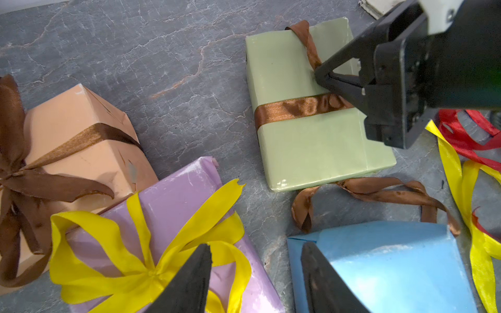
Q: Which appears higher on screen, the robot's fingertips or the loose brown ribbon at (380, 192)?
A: In the 2D image, the loose brown ribbon at (380, 192) appears higher than the robot's fingertips.
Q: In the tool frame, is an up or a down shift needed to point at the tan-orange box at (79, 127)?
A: In the gripper's frame, the vertical direction toward the tan-orange box at (79, 127) is up.
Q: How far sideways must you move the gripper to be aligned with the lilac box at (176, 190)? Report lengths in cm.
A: About 6.5 cm to the left, I think.
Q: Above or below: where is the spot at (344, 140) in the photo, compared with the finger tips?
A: The spot at (344, 140) appears above the finger tips in the photo.
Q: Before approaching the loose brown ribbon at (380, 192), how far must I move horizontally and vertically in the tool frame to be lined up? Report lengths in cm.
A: The gripper should go 16.9 cm to the right and 6.0 cm down.
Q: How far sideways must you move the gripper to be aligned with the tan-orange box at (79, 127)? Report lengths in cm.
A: About 16.6 cm to the left, I think.
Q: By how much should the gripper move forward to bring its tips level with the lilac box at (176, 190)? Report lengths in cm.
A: Something like 5.8 cm.
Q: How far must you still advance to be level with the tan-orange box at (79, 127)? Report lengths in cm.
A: 10.0 cm forward.
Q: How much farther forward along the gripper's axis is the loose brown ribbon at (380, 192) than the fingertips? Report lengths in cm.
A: That'd be 12.4 cm.
